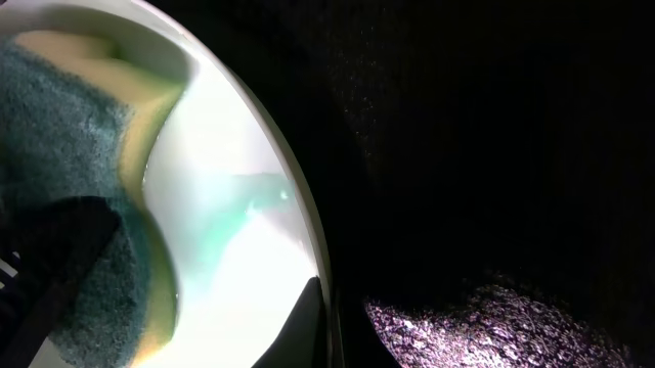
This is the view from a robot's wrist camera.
Answer this for the image: the sponge near (61,153) closer to the camera than the spot at (363,29)?
(A) Yes (B) No
Answer:
B
Estimate depth: the spot at (167,96).
(A) 41.3 in (B) 9.5 in (C) 19.8 in (D) 4.6 in
Answer:
D
depth from camera for the spot at (181,353)
(A) 13.6 in (B) 8.7 in (C) 5.6 in
Answer:
C
Compute the depth of the spot at (159,345) in camera coordinates.
(A) 5.5 in (B) 10.8 in
Answer:
A
